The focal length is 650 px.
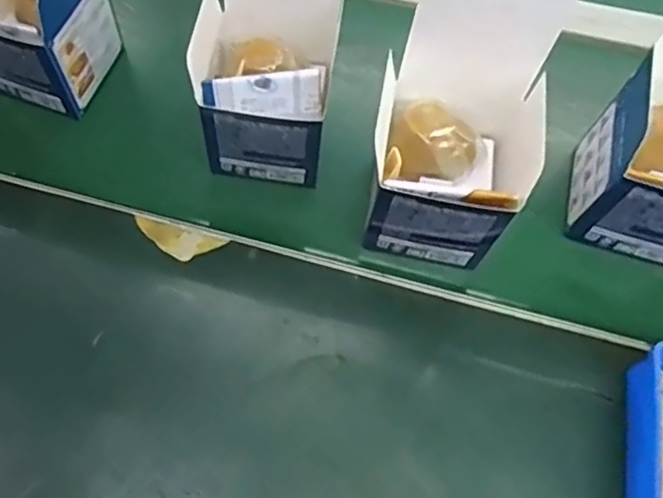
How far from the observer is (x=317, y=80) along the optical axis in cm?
41.3

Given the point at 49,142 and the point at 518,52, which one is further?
the point at 49,142

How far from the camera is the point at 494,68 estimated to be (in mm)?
394

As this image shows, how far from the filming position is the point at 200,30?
1.284 ft

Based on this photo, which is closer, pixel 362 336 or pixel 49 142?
pixel 362 336

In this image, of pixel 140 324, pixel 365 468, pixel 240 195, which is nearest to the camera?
pixel 365 468

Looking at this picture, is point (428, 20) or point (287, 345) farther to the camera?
point (287, 345)

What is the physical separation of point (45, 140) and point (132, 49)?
10.9cm

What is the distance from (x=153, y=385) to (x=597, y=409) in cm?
28.0

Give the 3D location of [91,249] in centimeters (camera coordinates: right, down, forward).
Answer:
(-17.6, 0.0, 46.0)

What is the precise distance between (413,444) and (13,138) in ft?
1.27

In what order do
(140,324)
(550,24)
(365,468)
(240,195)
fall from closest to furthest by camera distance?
(550,24)
(365,468)
(140,324)
(240,195)

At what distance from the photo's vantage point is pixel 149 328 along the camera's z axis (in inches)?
17.65

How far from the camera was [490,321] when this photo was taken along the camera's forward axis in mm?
448

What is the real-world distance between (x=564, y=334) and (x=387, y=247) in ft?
0.42

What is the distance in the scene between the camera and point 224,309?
44.8cm

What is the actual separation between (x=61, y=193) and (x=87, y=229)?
0.114 ft

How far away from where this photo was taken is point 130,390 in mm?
438

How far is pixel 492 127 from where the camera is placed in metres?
0.44

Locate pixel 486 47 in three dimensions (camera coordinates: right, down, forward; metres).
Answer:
(0.090, -0.119, 0.380)

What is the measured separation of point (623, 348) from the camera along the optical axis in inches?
17.85

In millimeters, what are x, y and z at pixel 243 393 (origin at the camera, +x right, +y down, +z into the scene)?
(-59, 93, 433)
